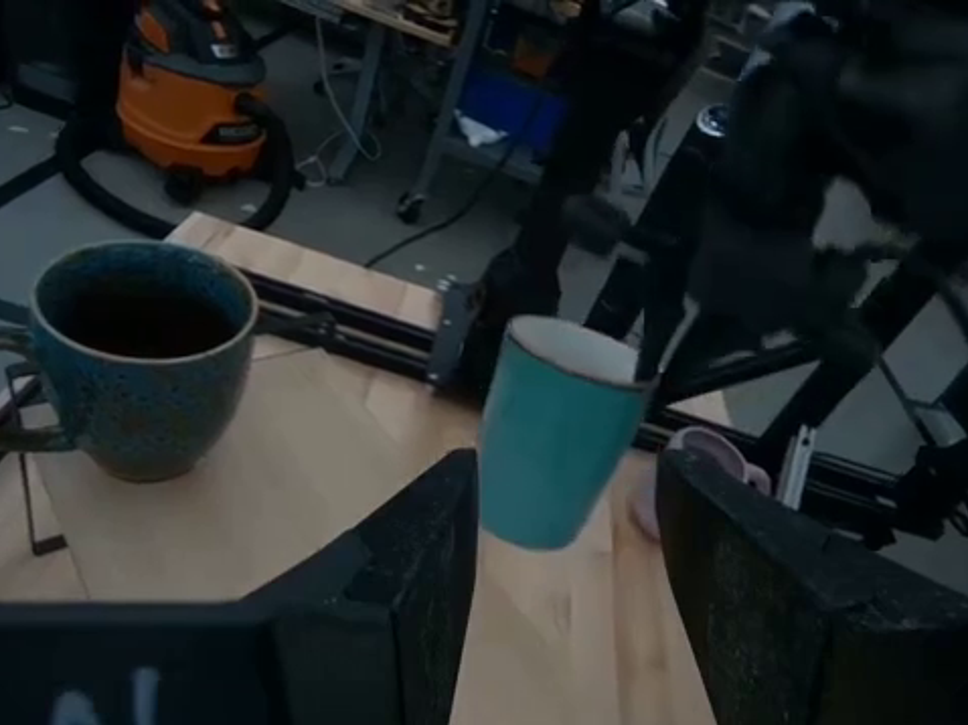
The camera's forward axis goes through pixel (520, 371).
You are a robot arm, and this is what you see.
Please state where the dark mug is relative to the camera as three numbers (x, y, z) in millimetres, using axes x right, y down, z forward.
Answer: [-219, -17, 372]
